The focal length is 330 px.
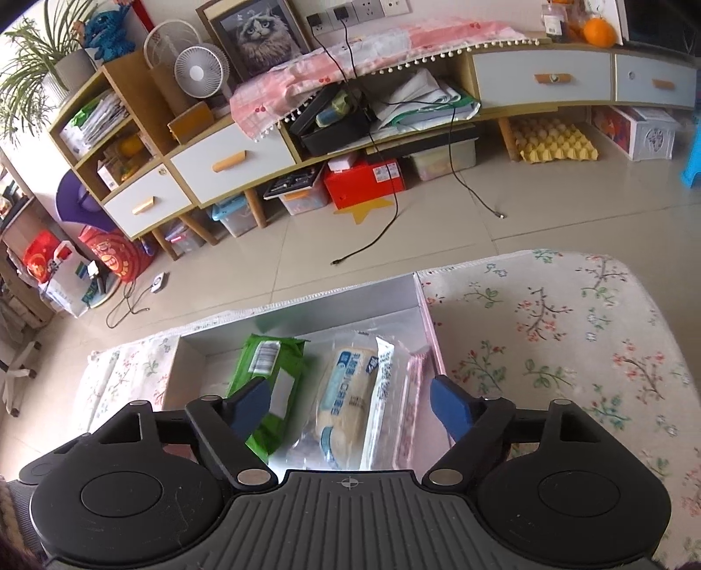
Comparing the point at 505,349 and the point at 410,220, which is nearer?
the point at 505,349

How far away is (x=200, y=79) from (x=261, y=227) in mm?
568

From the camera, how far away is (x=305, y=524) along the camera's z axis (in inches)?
1.75

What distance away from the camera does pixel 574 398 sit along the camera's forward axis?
19.9cm

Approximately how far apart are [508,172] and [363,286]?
84.7cm

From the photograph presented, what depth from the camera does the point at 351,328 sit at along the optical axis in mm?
307

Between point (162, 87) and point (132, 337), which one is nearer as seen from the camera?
point (162, 87)

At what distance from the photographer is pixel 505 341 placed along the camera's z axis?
0.820 ft

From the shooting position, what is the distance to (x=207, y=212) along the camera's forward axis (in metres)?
1.09

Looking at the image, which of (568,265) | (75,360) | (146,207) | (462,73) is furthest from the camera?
(75,360)

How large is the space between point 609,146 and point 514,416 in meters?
1.28

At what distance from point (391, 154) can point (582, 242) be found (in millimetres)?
573

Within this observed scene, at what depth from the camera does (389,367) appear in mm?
238

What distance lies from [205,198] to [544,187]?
105.8 centimetres

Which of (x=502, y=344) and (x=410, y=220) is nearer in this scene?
(x=502, y=344)

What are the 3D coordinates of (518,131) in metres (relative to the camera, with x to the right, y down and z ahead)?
(0.564, -0.578, 0.892)

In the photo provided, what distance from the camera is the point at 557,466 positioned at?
53 mm

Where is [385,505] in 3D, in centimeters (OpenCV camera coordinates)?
(0.6, 3.6, 5.0)

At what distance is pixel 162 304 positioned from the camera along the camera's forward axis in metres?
1.07

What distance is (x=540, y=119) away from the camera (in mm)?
904

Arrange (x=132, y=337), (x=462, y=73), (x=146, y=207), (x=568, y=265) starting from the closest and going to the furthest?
1. (x=568, y=265)
2. (x=462, y=73)
3. (x=146, y=207)
4. (x=132, y=337)

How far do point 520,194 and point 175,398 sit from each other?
3.037 ft

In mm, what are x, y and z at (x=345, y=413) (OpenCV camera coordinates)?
(-4, 83, 237)
